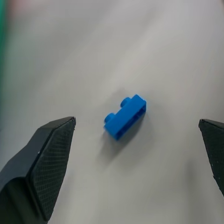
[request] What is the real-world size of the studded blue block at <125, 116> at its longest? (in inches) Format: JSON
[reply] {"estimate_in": 1.3}
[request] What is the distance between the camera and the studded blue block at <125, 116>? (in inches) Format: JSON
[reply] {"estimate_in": 5.1}
